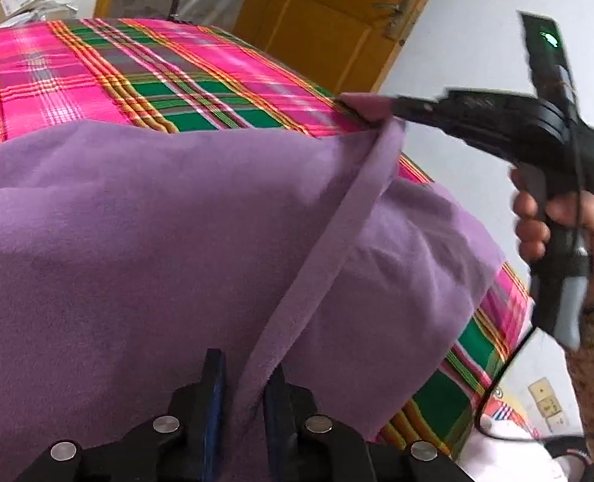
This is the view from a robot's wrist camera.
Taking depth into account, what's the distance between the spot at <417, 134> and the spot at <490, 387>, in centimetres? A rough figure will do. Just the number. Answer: 126
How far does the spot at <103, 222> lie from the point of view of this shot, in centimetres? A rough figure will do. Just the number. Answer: 12
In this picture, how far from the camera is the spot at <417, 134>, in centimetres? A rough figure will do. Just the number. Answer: 128
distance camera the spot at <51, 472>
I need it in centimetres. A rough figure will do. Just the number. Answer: 4
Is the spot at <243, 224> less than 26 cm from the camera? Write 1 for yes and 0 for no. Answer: 1
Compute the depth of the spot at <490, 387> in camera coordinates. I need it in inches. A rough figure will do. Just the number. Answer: 8
